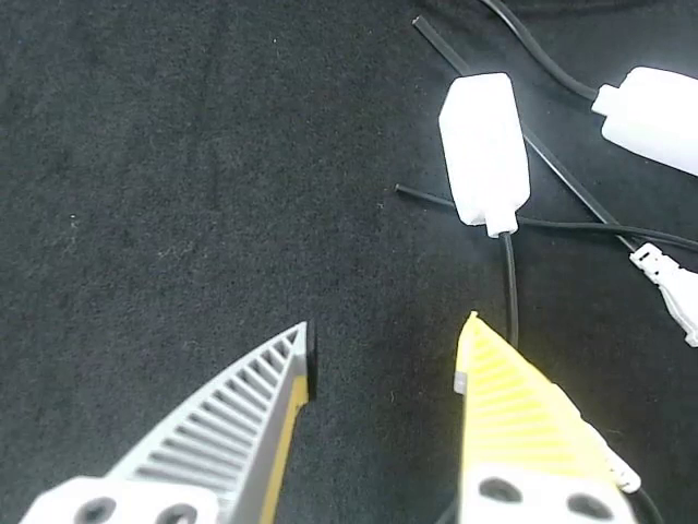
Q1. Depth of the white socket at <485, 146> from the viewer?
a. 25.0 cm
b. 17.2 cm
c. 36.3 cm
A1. b

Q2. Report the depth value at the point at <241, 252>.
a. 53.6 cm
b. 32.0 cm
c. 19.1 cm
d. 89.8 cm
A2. c

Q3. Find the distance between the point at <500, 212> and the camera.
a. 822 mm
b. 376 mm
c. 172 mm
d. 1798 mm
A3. c

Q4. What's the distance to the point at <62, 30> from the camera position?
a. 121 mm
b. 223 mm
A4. b

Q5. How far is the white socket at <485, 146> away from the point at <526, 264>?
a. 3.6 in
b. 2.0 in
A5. b

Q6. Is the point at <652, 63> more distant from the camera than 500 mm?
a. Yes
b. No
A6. b

